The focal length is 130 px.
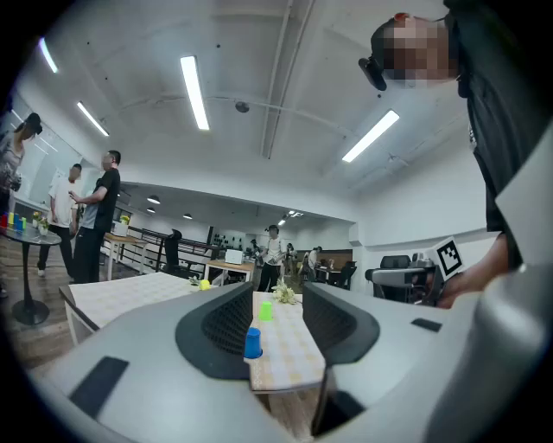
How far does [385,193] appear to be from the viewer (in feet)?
8.733

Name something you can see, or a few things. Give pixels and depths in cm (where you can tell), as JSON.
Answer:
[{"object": "blue cup", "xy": [251, 343]}, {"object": "green cup", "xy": [266, 311], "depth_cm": 54.6}]

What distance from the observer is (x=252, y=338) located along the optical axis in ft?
0.980

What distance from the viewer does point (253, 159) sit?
3209mm

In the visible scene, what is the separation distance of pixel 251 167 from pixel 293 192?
1235 mm

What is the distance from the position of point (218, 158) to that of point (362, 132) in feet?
10.971

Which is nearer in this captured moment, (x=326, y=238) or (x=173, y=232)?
(x=173, y=232)

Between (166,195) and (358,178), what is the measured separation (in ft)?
24.579

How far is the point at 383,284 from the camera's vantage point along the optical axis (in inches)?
7.14

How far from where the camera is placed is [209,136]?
2.796 meters

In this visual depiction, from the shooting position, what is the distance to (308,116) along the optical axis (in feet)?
5.682

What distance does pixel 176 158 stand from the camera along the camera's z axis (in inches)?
109.49

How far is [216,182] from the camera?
9.430 feet

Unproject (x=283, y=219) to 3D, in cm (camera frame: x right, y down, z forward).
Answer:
(20.8, -8.0, 545.8)

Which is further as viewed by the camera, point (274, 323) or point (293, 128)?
point (293, 128)

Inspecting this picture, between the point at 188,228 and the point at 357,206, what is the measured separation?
6366 millimetres

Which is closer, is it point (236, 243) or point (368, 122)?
point (368, 122)

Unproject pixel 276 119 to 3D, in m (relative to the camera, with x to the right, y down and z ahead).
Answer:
(-0.054, -1.934, 2.126)
